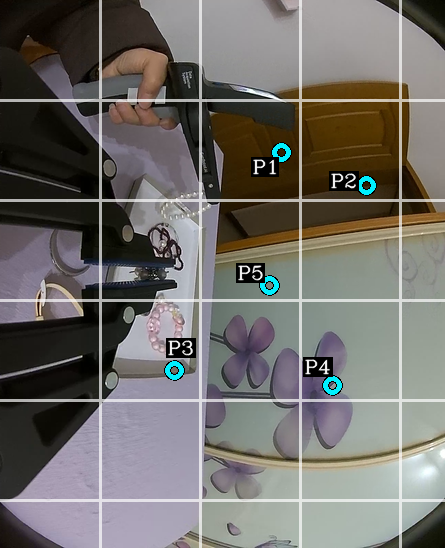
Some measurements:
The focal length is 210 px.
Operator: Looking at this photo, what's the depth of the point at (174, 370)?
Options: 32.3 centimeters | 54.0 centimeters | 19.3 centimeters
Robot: 32.3 centimeters
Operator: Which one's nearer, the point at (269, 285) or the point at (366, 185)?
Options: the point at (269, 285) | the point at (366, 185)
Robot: the point at (269, 285)
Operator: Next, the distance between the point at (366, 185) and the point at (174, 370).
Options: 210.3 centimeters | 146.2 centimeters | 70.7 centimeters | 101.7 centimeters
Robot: 210.3 centimeters
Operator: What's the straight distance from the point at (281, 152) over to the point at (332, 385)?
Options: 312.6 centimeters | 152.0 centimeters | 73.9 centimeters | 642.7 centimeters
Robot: 152.0 centimeters
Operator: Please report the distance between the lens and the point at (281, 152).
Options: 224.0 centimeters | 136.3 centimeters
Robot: 136.3 centimeters
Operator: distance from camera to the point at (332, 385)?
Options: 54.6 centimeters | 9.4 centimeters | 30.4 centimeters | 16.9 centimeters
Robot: 54.6 centimeters
